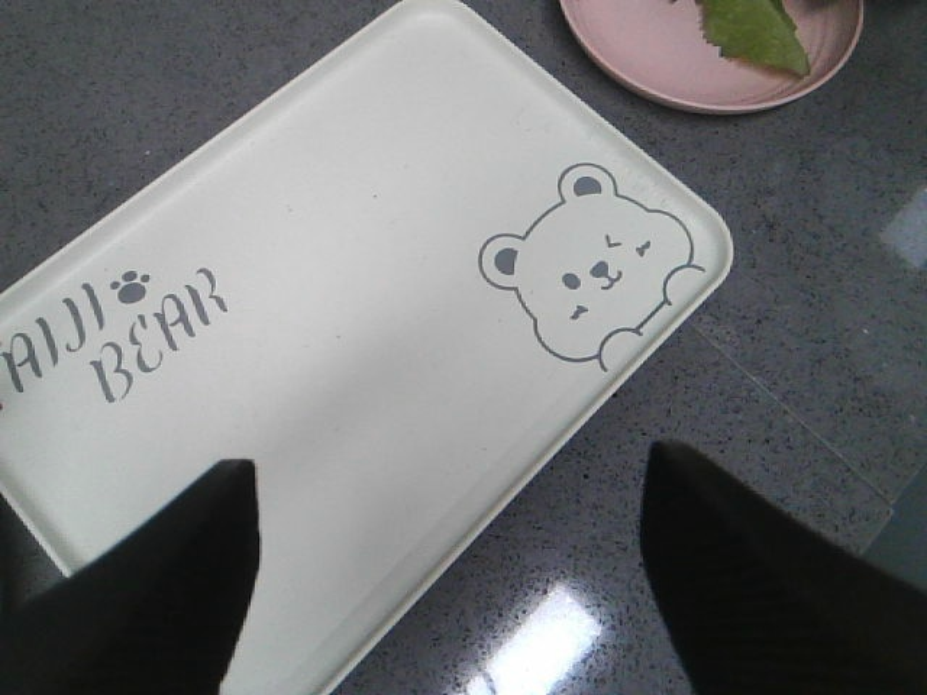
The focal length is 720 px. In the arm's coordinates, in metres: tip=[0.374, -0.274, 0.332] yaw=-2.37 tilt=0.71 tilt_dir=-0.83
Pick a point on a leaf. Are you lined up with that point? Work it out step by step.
Leaf: at (751, 29)
Where the gripper would land, going straight down: (421, 541)
Offset right in the picture ~ 0.205 m
Offset up in the picture ~ 0.314 m
Picture right, in the arm's axes = (cos(yaw), sin(yaw)) = (cos(-2.37), sin(-2.37)) = (-0.717, -0.697)
Picture up, in the arm's axes = (-sin(yaw), cos(yaw)) = (0.697, -0.717)
Move = offset right * picture right + offset up * picture up = 0.205 * (-0.717, -0.697) + 0.314 * (0.697, -0.717) = (0.072, -0.368) m
Goal = tip + move = (0.374, -0.274) + (0.072, -0.368) = (0.446, -0.642) m
Distance to move = sqrt(0.072**2 + (-0.368)**2) = 0.375 m
Lined up (within 0.02 m)? 0.375 >= 0.02, so no
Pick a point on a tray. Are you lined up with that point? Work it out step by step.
Tray: at (394, 283)
Where the gripper would land, going straight down: (421, 541)
Offset right in the picture ~ -0.017 m
Offset up in the picture ~ 0.140 m
Picture right, in the arm's axes = (cos(yaw), sin(yaw)) = (cos(-2.37), sin(-2.37)) = (-0.717, -0.697)
Picture up, in the arm's axes = (-sin(yaw), cos(yaw)) = (0.697, -0.717)
Move = offset right * picture right + offset up * picture up = -0.017 * (-0.717, -0.697) + 0.140 * (0.697, -0.717) = (0.110, -0.089) m
Goal = tip + move = (0.374, -0.274) + (0.110, -0.089) = (0.484, -0.363) m
Distance to move = sqrt(0.110**2 + (-0.089)**2) = 0.141 m
Lined up (within 0.02 m)? 0.141 >= 0.02, so no
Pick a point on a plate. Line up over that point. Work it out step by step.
Plate: at (648, 44)
Where the gripper would land, going straight down: (421, 541)
Offset right in the picture ~ 0.141 m
Offset up in the picture ~ 0.309 m
Picture right, in the arm's axes = (cos(yaw), sin(yaw)) = (cos(-2.37), sin(-2.37)) = (-0.717, -0.697)
Picture up, in the arm's axes = (-sin(yaw), cos(yaw)) = (0.697, -0.717)
Move = offset right * picture right + offset up * picture up = 0.141 * (-0.717, -0.697) + 0.309 * (0.697, -0.717) = (0.114, -0.320) m
Goal = tip + move = (0.374, -0.274) + (0.114, -0.320) = (0.488, -0.594) m
Distance to move = sqrt(0.114**2 + (-0.320)**2) = 0.340 m
Lined up to begin with (within 0.02 m)? 0.340 >= 0.02, so no
